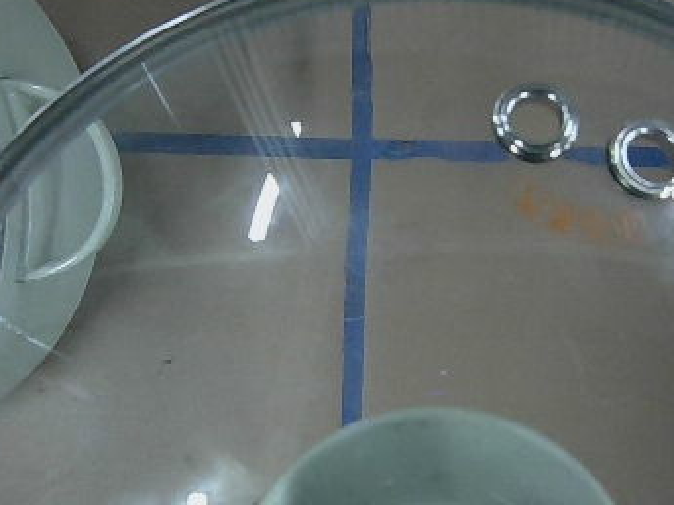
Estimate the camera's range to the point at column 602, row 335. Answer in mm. It's roughly 448 mm from the lens.
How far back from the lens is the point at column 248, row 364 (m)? About 0.455 m.
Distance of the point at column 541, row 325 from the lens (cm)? 44.9 cm from the camera.
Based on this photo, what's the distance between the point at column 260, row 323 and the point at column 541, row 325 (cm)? Straight line: 13.9 cm.
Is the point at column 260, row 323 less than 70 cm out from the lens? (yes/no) yes
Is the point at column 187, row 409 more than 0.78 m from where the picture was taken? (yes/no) no
